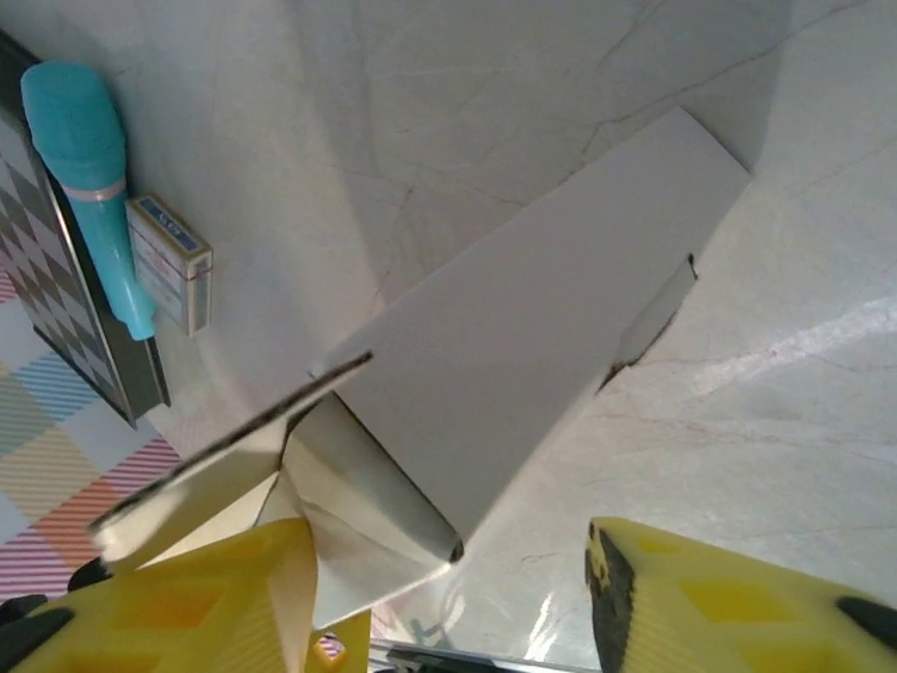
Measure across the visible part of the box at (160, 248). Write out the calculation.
Real span: about 8.2 cm
Opposite edges: (126, 206), (209, 306)
Apparent span = sqrt((209 - 126)^2 + (306 - 206)^2) = 130 px
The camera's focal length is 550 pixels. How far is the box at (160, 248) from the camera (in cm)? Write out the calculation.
Distance = focal length * real span / apparent span = 550 * 8.2 / 130 = 34.7 cm
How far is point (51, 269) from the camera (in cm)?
44.3
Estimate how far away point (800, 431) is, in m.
0.174
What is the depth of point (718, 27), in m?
0.130
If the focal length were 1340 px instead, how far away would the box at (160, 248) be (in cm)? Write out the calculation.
Distance = focal length * real span / apparent span = 1340 * 8.2 / 130 = 84.5 cm
